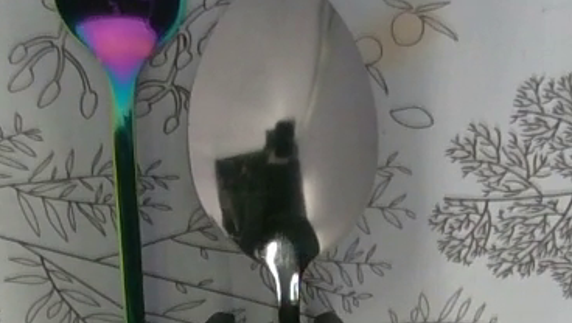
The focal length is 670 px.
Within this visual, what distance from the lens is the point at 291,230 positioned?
0.13m

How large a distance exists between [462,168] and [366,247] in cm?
2.7

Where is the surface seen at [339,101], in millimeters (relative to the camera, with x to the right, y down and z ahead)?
(10, -11, 130)

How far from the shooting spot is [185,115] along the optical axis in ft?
0.44

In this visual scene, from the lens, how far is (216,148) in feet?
0.43

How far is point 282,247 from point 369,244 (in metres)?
0.02

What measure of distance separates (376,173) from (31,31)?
0.239 feet

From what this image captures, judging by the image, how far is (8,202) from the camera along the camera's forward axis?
0.13 m

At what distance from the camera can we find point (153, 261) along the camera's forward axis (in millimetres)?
141

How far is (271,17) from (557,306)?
94 mm

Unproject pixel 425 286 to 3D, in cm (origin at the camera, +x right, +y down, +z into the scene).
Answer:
(3.1, 2.8, 15.1)

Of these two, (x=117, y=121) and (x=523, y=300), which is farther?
(x=523, y=300)

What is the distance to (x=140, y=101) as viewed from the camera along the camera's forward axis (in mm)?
133

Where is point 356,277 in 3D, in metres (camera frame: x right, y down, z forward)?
(0.016, 0.026, 0.148)

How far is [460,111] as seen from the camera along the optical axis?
14.1 cm

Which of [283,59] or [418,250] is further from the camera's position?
[418,250]

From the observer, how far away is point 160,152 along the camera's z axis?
0.14 meters

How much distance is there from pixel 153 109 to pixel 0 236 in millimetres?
41

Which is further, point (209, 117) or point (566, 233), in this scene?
point (566, 233)

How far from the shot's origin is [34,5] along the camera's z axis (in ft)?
0.41

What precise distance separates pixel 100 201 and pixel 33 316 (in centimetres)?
3.0
